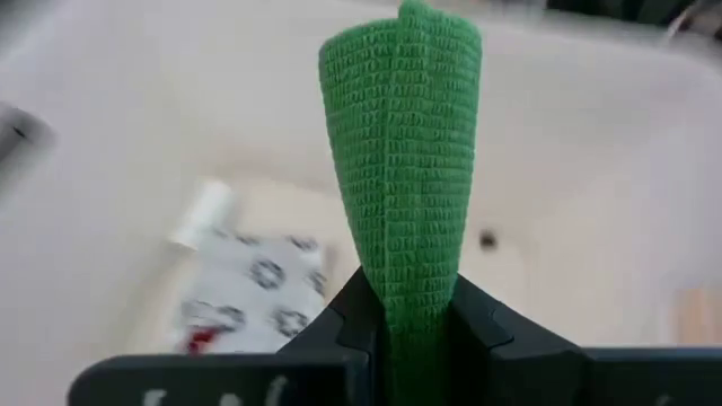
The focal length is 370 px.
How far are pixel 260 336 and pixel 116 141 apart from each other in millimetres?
179

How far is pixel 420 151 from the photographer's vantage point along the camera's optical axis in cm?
7.2

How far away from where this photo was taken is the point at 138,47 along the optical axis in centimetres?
25.6

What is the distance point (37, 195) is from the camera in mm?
218

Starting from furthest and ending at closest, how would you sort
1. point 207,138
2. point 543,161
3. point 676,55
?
point 207,138
point 543,161
point 676,55

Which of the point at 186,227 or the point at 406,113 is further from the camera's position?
the point at 186,227

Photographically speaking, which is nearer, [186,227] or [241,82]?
[241,82]

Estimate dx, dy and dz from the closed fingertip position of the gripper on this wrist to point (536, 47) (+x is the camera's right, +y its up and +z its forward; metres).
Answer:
(0.086, 0.107, 0.092)

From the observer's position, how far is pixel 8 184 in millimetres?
203

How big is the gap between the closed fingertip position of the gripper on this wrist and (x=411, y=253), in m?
0.038

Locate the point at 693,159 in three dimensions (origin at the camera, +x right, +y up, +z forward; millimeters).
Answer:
(176, 25, 193)

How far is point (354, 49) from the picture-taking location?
0.073 metres

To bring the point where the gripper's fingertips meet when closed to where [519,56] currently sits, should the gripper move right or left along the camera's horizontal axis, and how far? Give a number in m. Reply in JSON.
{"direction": "right", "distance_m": 0.079}

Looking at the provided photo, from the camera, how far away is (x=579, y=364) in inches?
1.45

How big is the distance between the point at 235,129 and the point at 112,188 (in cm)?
10.8

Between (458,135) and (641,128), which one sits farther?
(641,128)

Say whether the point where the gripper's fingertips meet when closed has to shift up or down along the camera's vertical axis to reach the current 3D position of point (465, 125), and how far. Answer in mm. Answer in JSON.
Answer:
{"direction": "up", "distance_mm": 36}

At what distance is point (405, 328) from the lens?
0.074m

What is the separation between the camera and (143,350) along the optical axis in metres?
0.317

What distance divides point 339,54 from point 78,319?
29.6 cm

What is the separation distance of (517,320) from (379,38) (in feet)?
0.195

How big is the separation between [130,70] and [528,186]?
31.2cm

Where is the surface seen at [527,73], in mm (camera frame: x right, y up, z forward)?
(97, 79, 215)

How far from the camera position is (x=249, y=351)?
0.912 ft

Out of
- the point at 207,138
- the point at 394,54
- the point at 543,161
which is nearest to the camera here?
the point at 394,54

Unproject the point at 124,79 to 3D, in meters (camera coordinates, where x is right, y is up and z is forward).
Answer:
(-0.168, 0.089, 0.253)

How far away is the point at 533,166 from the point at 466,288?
222 mm
